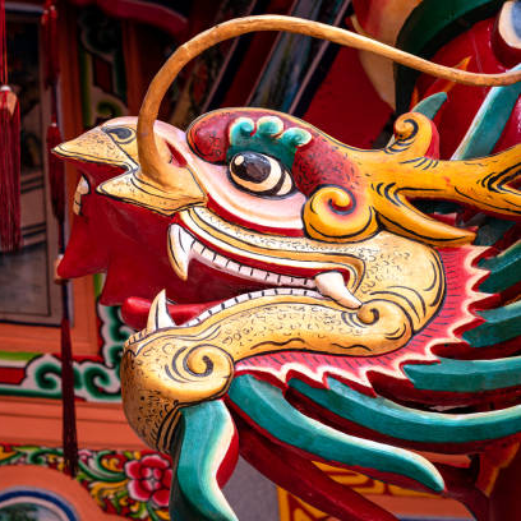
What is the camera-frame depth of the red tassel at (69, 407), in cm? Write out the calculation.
Edge pixels: (63, 319), (71, 476)
True span across the line of sight ≈ 35.8 cm
Span in the image = √((71 − 63)² + (476 − 319)²) = 157 px
Focal length ≈ 1220 px
Distance = focal length × true span ÷ span in the image = 1220 × 35.8 ÷ 157 = 278.2 cm
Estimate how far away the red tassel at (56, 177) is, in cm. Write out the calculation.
Edge pixels: (52, 121), (59, 220)
True span across the line of sight ≈ 24.0 cm
Span in the image = √((59 − 52)² + (220 − 121)²) = 99 px
Distance = focal length × true span ÷ span in the image = 1220 × 24.0 ÷ 99 = 295.8 cm
